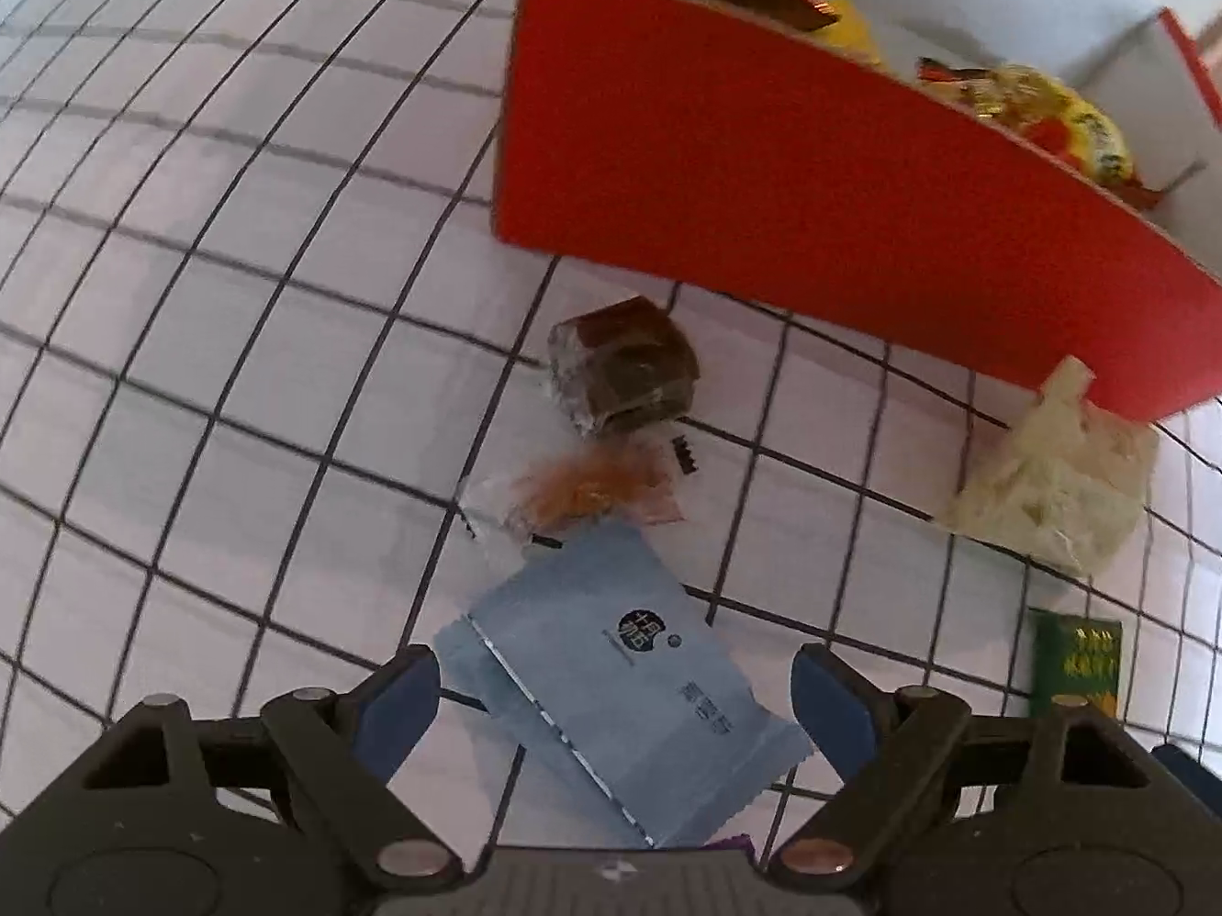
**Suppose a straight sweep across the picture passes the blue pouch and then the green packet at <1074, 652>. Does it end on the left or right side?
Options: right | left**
right

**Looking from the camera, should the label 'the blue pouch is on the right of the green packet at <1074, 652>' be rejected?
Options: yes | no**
yes

